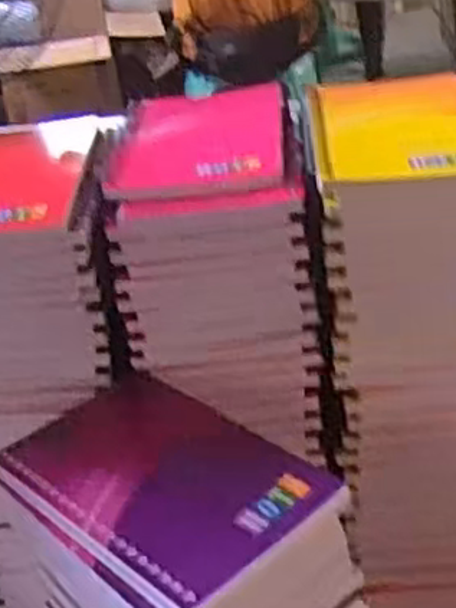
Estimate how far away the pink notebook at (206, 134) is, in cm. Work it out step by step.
Edge pixels: (109, 155), (288, 133)
Real size ≈ 9.0 cm
Size in pixels = sqrt((288 - 109)^2 + (155 - 133)^2) = 180 px
Focal length ≈ 940 px
Distance = focal length * real size / size in pixels = 940 * 9.0 / 180 = 47.0 cm
